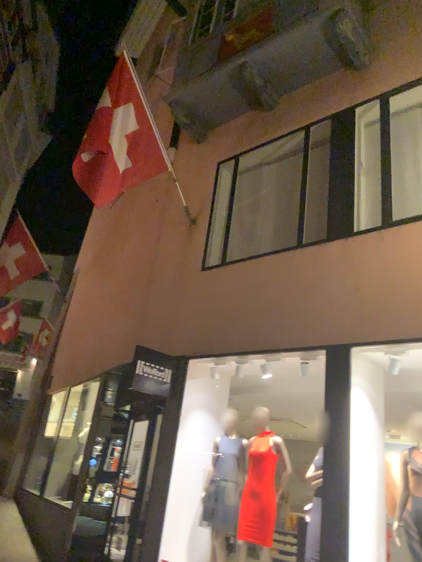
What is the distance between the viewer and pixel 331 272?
4453 mm

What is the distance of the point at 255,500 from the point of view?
4.34 meters

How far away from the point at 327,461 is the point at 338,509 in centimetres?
35

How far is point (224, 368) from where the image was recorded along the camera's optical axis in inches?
196

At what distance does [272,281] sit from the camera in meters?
4.86

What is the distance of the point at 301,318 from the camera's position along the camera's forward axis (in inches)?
176

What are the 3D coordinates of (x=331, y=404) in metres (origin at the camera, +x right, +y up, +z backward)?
(1.03, -1.09, -3.97)

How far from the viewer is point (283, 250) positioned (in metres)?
4.99

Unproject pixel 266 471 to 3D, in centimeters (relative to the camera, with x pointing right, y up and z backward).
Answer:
(52, -183, -435)

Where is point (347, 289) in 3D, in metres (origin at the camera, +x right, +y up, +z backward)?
(1.25, -0.13, -4.27)

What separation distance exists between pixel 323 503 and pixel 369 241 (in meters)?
2.28

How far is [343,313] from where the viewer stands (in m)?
4.22

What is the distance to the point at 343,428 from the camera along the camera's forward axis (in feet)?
12.6

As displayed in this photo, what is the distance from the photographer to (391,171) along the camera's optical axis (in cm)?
448

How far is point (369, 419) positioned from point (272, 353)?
1.05 meters
